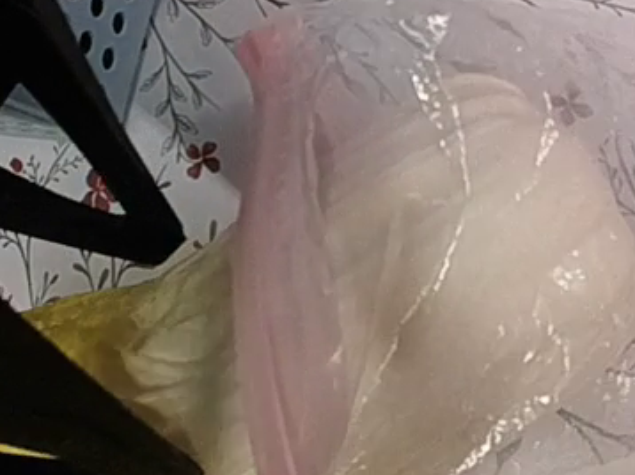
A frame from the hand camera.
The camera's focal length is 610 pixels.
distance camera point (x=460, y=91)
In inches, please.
7.8 in
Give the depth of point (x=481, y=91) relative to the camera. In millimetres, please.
196 mm
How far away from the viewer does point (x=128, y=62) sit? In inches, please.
8.8 in
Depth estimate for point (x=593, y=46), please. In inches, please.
7.4 in
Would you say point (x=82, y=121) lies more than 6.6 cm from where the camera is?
yes
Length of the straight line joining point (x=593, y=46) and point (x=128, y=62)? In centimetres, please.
17.3 cm
